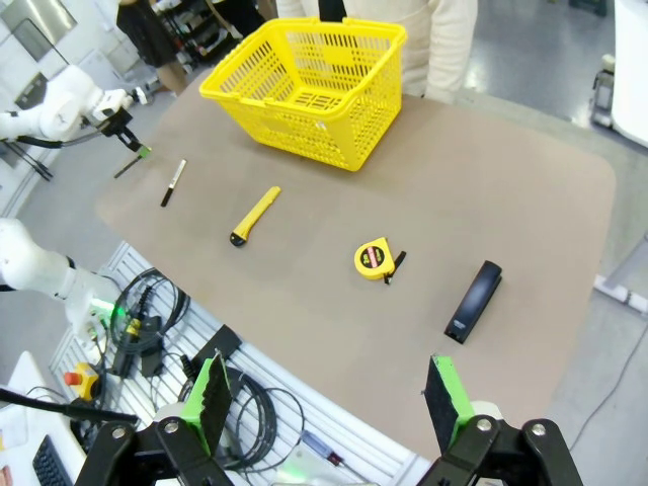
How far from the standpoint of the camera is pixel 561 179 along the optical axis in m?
0.507

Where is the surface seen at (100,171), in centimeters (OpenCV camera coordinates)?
(-180.6, -69.0, 264.9)

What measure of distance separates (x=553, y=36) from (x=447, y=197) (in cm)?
211.4

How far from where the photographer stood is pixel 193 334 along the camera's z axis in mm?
728

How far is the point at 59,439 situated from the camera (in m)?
0.685

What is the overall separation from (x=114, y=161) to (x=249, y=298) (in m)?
2.559

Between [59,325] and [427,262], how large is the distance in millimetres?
2444

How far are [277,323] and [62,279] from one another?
0.532 m

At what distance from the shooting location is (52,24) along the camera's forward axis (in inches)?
96.51

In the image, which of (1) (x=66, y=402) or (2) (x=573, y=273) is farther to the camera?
(1) (x=66, y=402)

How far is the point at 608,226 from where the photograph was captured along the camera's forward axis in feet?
1.450

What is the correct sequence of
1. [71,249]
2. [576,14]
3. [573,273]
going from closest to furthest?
[573,273] < [576,14] < [71,249]

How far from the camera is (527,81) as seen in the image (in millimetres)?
1655

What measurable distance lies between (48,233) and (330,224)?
3.159 metres

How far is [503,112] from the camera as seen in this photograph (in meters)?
1.643

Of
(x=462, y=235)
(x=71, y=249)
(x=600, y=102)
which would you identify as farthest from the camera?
(x=71, y=249)

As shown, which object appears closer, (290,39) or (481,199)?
(481,199)

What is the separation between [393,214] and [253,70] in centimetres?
41.8

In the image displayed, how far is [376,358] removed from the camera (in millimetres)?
533

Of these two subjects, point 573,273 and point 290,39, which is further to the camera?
point 290,39

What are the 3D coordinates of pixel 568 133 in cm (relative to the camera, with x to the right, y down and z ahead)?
(121.5, -59.1, 143.9)

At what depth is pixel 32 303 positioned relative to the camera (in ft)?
7.615

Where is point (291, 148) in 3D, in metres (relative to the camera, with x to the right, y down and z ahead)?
(-0.055, -0.213, 0.718)
